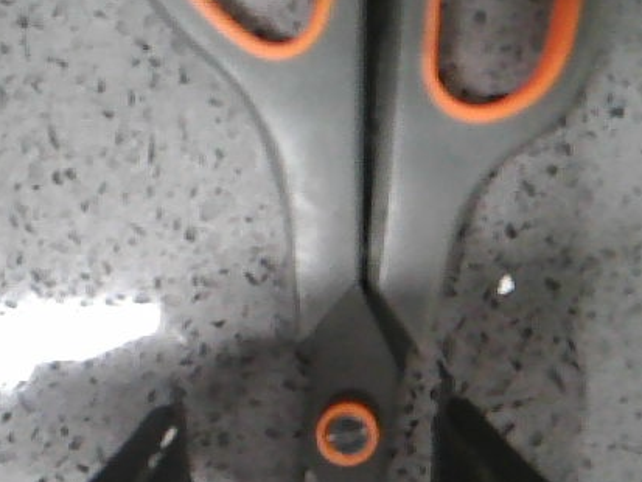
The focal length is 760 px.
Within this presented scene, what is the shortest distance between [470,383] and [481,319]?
0.01 metres

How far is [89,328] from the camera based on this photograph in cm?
13.3

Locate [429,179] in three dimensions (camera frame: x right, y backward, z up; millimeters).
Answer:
(17, -122, 10)

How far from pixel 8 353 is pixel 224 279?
40 millimetres

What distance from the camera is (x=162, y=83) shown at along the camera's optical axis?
130 mm

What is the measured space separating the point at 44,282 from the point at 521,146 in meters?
0.08

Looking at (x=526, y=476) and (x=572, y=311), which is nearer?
(x=526, y=476)

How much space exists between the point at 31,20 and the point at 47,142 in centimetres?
2.0

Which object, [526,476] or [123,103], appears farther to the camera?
[123,103]

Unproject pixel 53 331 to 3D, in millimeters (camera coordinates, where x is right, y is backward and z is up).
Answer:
(-47, -132, -16)

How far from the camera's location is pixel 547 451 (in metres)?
0.14

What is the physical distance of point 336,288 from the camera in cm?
12.5

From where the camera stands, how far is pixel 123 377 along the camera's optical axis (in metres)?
0.13

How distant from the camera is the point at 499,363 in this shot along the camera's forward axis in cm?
13.6

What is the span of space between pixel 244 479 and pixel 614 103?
9.3 cm

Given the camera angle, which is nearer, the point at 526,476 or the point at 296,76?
the point at 526,476

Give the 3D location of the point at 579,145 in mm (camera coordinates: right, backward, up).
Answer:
(45, -134, 17)

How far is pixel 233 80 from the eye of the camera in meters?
0.12

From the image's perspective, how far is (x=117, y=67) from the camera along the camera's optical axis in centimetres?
12.9

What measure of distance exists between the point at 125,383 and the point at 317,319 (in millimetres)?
37

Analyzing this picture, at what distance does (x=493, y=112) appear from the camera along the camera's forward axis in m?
0.12
